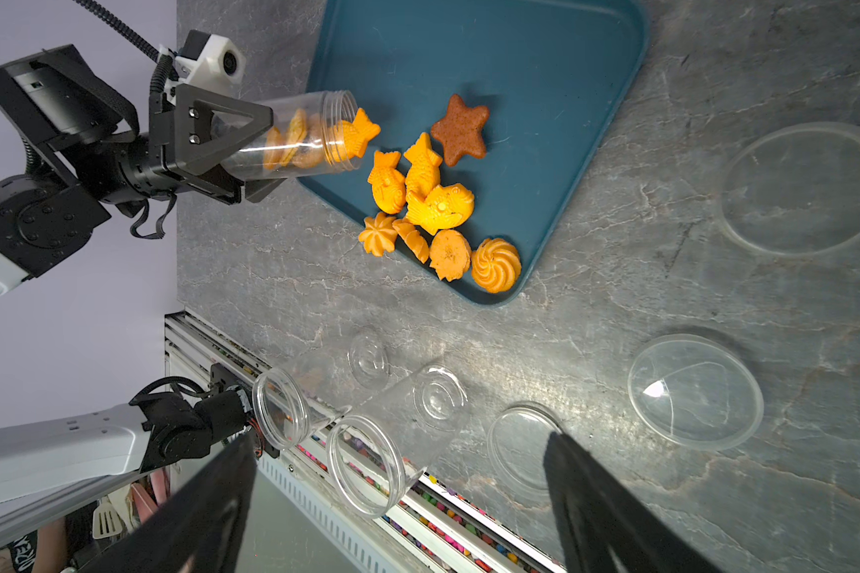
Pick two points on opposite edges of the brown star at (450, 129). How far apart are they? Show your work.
True span ≈ 4.3 cm
Endpoints: (431, 128), (481, 133)
Apparent span = √((481 - 431)² + (133 - 128)²) = 50 px
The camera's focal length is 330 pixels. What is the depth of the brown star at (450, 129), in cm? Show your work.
Distance from the camera = focal length · true span / apparent span = 330 · 4.3 / 50 = 28.4 cm
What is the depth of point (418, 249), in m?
0.289
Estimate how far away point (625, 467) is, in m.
0.241
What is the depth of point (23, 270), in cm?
25.3
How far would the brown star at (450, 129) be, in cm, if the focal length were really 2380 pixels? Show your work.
Distance from the camera = focal length · true span / apparent span = 2380 · 4.3 / 50 = 204.7 cm
